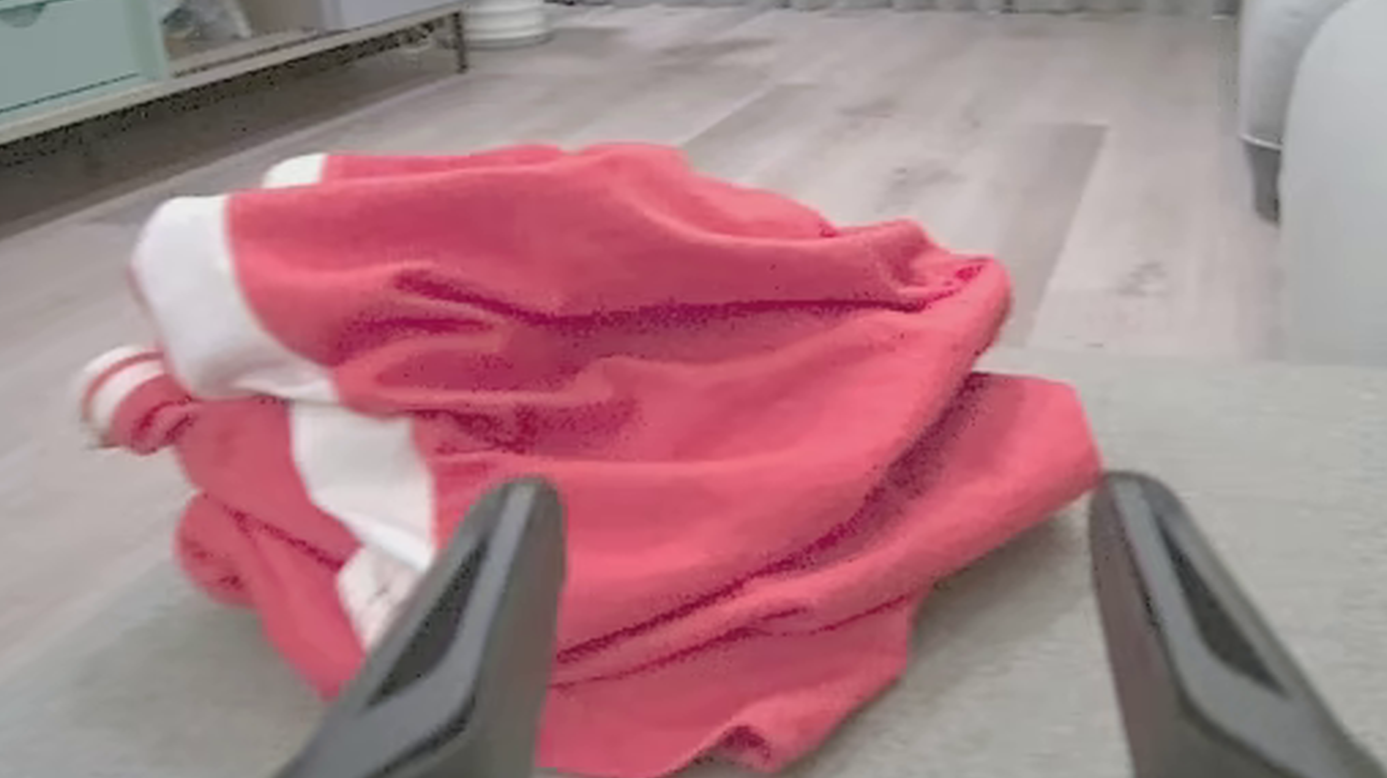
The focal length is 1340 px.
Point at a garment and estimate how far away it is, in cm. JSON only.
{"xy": [602, 419], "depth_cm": 31.1}
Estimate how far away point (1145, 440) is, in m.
0.404
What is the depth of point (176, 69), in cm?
223.7
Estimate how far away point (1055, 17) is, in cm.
350.4
